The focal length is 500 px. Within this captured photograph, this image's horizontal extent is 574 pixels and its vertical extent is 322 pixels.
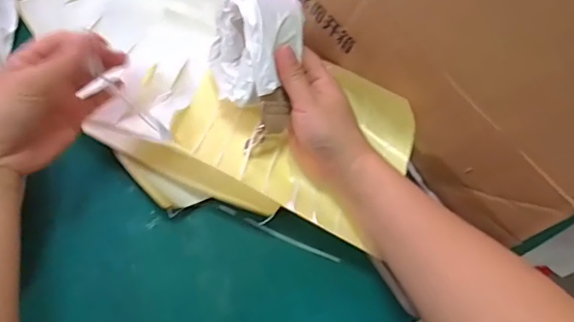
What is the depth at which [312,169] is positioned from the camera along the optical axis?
0.435 m

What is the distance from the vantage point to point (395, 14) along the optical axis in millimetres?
419

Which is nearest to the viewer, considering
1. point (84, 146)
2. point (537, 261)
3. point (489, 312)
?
point (489, 312)

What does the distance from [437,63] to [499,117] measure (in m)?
0.061

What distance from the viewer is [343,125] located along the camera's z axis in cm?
39.7

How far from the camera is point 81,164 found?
42.0cm

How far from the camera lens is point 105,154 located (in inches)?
16.88

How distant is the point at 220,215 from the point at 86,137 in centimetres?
13.9

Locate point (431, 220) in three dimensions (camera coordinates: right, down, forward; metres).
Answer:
(0.102, 0.042, 0.379)

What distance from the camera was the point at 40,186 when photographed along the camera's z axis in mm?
408

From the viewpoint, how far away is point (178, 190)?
41.3 centimetres

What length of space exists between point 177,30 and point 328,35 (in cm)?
15.2

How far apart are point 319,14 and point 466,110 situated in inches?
6.64

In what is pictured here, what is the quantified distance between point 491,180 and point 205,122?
0.246m

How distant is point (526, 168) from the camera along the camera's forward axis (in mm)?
394

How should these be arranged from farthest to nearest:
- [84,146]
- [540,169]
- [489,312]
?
[84,146] > [540,169] > [489,312]

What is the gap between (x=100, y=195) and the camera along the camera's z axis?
416 mm

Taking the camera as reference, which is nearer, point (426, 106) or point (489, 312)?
point (489, 312)

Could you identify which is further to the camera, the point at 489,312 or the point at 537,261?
the point at 537,261

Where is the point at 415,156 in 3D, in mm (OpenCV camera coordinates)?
(116, -6, 475)

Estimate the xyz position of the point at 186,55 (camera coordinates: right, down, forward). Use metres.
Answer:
(-0.103, -0.107, 0.487)

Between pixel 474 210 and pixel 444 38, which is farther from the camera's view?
pixel 474 210

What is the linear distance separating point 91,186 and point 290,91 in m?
0.189
